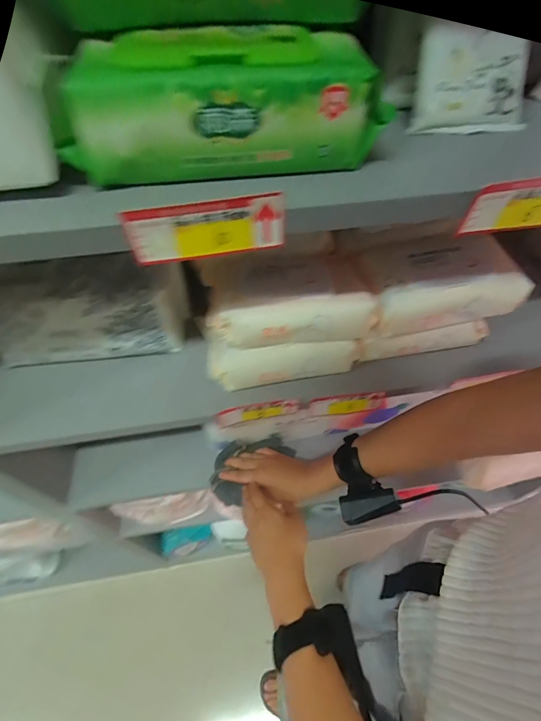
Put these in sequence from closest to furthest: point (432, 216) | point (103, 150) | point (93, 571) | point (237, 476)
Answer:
point (103, 150)
point (432, 216)
point (237, 476)
point (93, 571)

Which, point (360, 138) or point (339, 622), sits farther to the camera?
point (339, 622)

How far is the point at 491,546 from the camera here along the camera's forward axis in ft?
0.985

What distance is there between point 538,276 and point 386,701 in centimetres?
53.4

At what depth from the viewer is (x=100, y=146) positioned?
0.194 meters

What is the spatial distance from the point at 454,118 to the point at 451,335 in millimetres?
228

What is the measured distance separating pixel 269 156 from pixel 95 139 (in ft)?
0.316

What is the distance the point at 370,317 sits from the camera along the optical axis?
36.4 cm

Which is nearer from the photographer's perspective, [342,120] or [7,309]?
[342,120]

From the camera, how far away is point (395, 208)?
217 mm

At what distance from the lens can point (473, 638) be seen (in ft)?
0.850

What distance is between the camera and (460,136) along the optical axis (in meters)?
0.269

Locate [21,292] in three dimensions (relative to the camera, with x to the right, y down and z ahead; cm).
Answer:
(-24.2, -6.6, 34.7)

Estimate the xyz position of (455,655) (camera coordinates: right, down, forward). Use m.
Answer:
(0.139, 0.222, 0.269)

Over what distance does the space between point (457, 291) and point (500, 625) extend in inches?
11.08

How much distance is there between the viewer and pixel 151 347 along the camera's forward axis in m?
0.421

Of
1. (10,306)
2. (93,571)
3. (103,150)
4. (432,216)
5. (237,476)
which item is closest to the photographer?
(103,150)

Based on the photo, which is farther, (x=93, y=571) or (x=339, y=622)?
(x=93, y=571)

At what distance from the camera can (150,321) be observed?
387 millimetres

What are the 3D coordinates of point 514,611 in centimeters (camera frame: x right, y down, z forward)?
(16.1, 16.5, 23.5)

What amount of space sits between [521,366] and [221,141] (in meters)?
0.432

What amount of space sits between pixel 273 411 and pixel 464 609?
239mm

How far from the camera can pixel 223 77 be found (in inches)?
7.24
